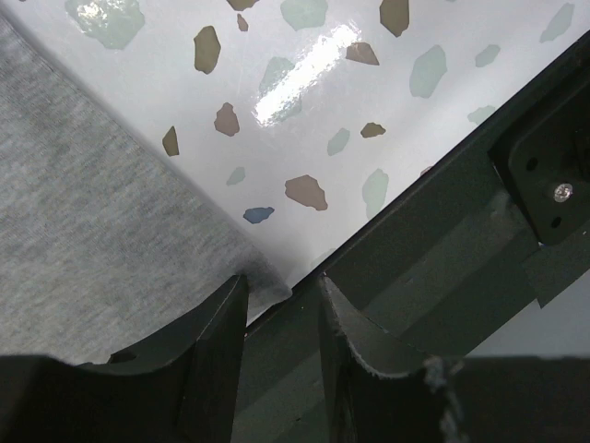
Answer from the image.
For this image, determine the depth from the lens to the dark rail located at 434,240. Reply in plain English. From where the picture was taken, the dark rail located at 434,240 is about 7 inches away.
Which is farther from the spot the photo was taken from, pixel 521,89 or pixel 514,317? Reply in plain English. Of the pair pixel 521,89 and pixel 514,317, the one farther out is pixel 514,317.
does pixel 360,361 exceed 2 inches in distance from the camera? Yes.
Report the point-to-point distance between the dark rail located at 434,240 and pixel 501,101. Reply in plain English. The dark rail located at 434,240 and pixel 501,101 sit about 3 inches from each other.
